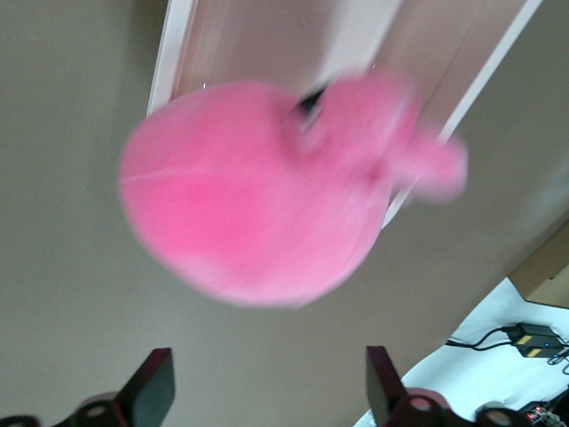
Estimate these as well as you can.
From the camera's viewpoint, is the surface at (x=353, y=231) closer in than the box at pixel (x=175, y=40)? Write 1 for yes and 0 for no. 1
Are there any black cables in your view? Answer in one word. Yes
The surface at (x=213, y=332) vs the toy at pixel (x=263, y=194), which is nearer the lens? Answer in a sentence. Comparing the surface at (x=213, y=332) and the toy at pixel (x=263, y=194), the smaller distance from the camera belongs to the toy at pixel (x=263, y=194).
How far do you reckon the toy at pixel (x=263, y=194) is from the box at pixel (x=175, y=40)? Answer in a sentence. The vector from the toy at pixel (x=263, y=194) to the box at pixel (x=175, y=40) has a length of 13.0 cm.
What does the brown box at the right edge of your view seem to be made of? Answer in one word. Cardboard
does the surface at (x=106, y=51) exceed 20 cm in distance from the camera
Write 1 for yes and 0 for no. 1
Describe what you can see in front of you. A blurry, fuzzy pink object that looks like a plush toy fills much of the view, in front of a pale pinkish thing with white edges. The two tips of my gripper show at the bottom, over a plain greyish surface. On the right there is a white area with black cables and electronics, and part of a brown box.
